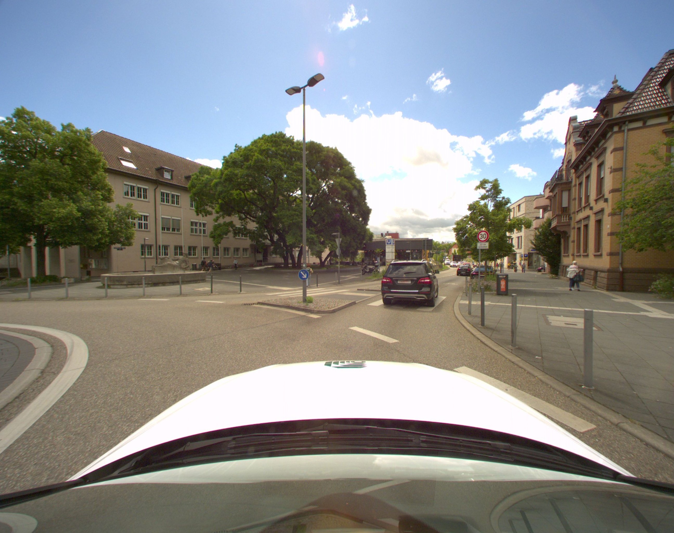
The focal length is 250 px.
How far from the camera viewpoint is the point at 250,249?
45259 mm

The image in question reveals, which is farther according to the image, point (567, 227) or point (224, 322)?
point (567, 227)

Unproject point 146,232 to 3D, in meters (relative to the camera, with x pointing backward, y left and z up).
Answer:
(-30.83, 23.86, 3.97)

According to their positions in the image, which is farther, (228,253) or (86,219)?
(228,253)

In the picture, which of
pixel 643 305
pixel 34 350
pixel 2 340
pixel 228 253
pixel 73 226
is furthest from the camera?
pixel 228 253

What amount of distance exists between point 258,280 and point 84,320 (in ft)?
45.1

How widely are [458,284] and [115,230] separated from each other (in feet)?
96.5

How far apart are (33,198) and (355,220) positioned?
2656 centimetres

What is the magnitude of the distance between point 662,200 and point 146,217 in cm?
4272

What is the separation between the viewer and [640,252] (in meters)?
11.2

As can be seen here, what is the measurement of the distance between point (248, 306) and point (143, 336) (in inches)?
160

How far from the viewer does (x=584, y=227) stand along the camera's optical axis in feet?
59.7

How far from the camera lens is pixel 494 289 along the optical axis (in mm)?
14045

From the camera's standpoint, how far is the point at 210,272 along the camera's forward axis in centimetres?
3112

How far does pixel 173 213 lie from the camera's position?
3352cm

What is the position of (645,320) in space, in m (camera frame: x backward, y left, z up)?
(-6.54, -7.87, -1.41)

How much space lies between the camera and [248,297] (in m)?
12.3

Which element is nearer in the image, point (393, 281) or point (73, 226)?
point (393, 281)

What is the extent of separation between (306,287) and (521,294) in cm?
1253

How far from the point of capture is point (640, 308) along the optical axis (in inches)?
325

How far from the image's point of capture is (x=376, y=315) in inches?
305

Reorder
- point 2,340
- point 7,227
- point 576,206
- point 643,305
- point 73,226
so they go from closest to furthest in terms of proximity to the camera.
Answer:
point 2,340
point 643,305
point 7,227
point 73,226
point 576,206

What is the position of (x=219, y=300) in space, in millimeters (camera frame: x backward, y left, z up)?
(-11407, 5535, -1571)
